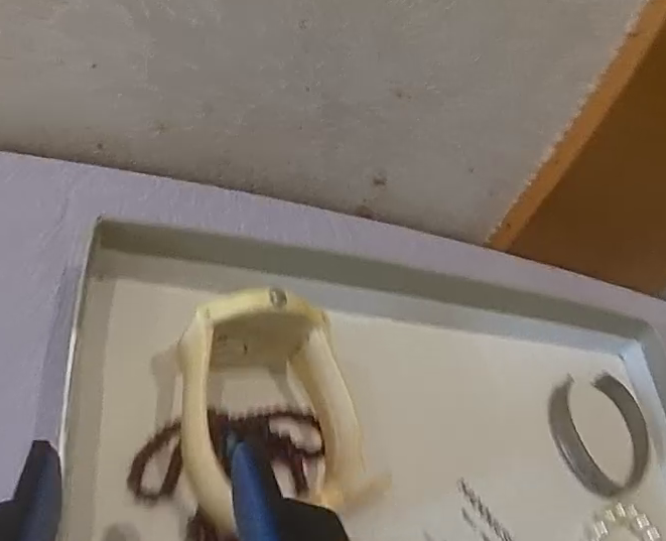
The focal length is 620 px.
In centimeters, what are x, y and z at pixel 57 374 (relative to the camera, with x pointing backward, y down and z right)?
(-18.2, 3.3, -8.7)

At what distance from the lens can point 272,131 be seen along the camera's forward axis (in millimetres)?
283

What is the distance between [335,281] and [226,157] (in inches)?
3.51

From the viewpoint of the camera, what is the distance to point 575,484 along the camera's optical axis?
0.25m

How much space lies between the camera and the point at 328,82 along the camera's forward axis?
0.879 feet

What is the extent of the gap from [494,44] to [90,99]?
184 millimetres

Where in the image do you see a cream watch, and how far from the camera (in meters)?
[272,357], 0.211 meters

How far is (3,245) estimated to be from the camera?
0.672 feet

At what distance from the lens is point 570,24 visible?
26.1 centimetres

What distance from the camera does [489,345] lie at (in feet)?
0.92

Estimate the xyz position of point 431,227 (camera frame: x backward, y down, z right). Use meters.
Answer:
(-0.347, -0.024, 0.056)

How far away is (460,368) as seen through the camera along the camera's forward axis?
264mm

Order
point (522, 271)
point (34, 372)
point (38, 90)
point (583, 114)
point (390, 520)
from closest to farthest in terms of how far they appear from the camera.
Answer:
point (34, 372)
point (390, 520)
point (38, 90)
point (583, 114)
point (522, 271)

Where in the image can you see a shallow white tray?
(353, 256)

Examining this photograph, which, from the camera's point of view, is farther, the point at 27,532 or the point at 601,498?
the point at 601,498

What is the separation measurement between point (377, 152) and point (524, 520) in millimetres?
180

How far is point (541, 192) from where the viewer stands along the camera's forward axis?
325mm

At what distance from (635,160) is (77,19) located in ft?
0.94

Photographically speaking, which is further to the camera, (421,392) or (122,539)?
(421,392)

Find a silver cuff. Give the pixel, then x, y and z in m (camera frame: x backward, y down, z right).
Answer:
(604,447), at (-0.273, 0.080, 0.137)

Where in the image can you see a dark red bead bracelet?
[161, 467]
